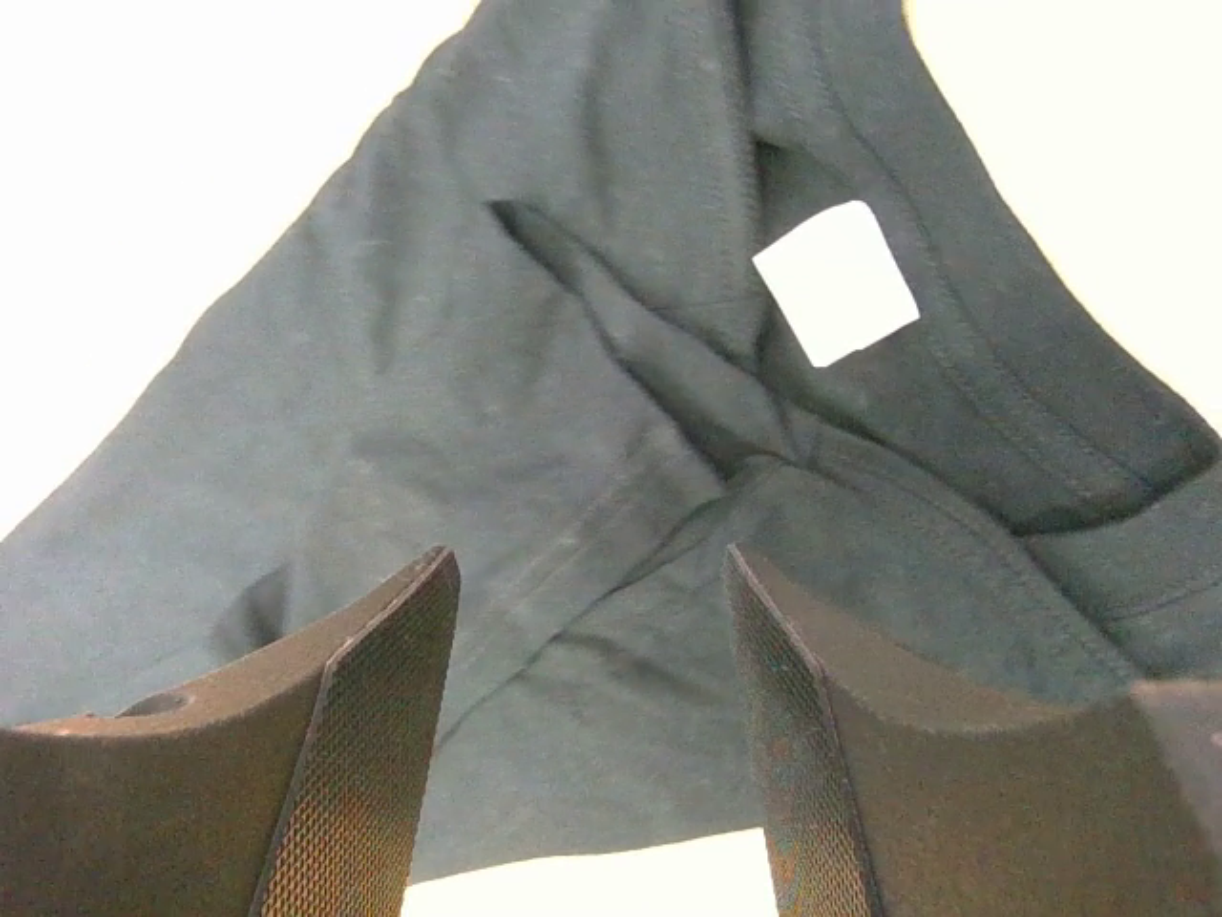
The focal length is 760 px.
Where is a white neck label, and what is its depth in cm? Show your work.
Position in the image: (833, 277)
Edge pixels: (804, 221), (873, 342)
Span in the image = √((873 − 804)² + (342 − 221)²) = 139 px
Actual span ≈ 3.3 cm
Depth = focal length × actual span / span in the image = 760 × 3.3 / 139 = 18.0 cm
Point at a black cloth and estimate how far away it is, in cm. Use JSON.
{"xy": [516, 352], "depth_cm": 22.4}
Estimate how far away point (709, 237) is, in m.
0.19
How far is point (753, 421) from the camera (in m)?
0.19
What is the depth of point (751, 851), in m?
0.23
